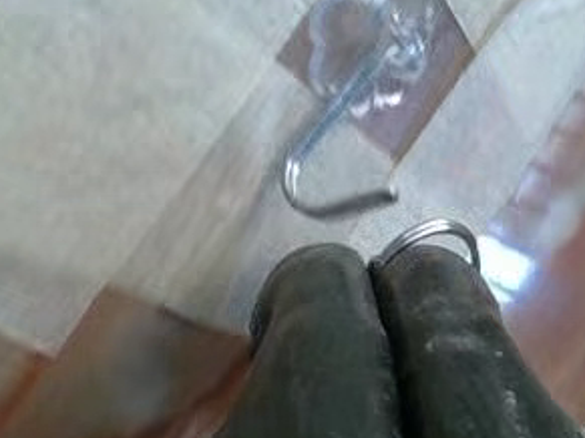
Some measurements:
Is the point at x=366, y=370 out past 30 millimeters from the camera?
Yes

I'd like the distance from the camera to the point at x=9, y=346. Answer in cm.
8.8 centimeters

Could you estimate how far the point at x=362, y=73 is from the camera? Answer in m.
0.109 meters

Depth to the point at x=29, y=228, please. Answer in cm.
8.4 centimeters

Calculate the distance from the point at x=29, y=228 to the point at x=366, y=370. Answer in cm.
3.8 centimeters

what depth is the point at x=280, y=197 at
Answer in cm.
10.7 centimeters

